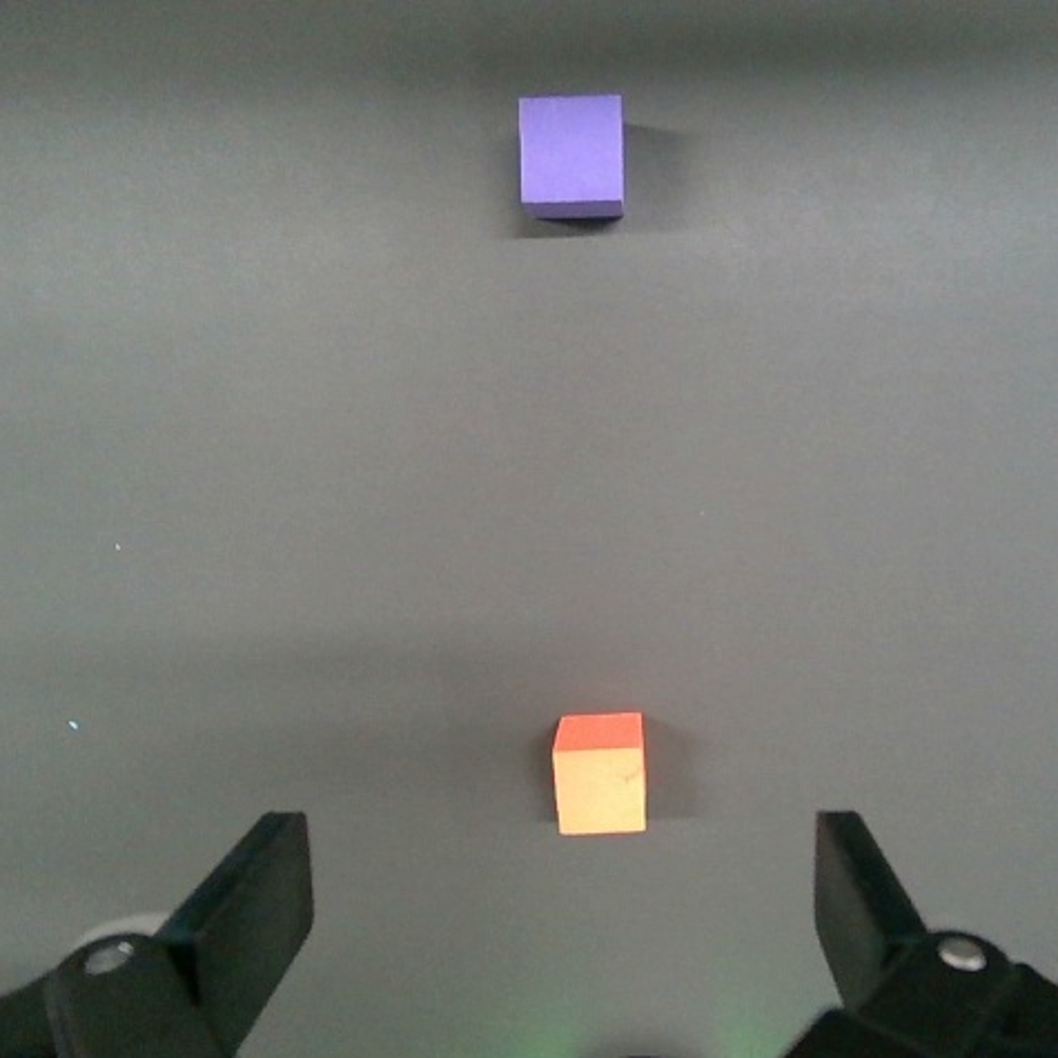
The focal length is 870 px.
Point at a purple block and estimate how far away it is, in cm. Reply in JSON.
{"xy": [569, 134], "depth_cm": 50.9}
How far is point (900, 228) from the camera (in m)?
0.564
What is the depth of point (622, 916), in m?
0.672
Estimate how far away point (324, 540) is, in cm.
62.4
